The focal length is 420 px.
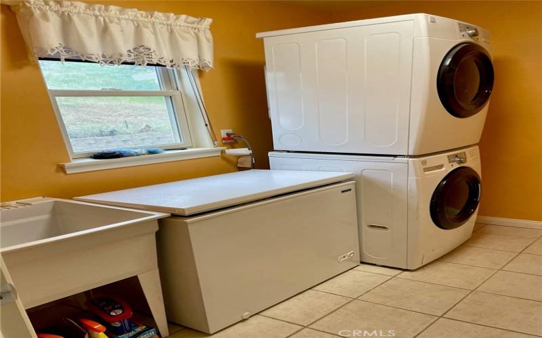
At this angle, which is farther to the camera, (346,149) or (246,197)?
(346,149)

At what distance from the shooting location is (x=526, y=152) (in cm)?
315

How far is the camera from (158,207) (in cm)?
187

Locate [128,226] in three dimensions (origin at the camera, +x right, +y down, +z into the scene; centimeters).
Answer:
(-58, 23, 173)

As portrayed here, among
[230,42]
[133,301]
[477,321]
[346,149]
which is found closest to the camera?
[477,321]

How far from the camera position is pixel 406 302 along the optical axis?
2.09 metres

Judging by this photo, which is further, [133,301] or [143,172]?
[143,172]

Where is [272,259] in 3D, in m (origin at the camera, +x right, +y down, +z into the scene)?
(0.01, 0.46, 2.15)

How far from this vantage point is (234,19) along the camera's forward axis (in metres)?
3.21

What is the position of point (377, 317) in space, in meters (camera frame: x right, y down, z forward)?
(0.50, 0.69, 1.96)

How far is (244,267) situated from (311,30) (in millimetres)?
1531

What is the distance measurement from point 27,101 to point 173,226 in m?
1.12

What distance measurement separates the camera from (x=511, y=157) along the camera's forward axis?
322 centimetres

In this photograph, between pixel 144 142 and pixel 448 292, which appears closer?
pixel 448 292

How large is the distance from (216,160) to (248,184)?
0.82m

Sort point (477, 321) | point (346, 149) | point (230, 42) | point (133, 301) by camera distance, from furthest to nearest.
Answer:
1. point (230, 42)
2. point (346, 149)
3. point (133, 301)
4. point (477, 321)

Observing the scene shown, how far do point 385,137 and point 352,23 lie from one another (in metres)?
0.69

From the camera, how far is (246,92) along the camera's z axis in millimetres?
3346

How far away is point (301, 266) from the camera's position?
2.30m

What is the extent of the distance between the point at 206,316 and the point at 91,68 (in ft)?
5.70

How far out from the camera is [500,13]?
3.12 meters

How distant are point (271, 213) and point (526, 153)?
2.19 meters

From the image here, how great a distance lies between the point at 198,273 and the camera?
1836 millimetres
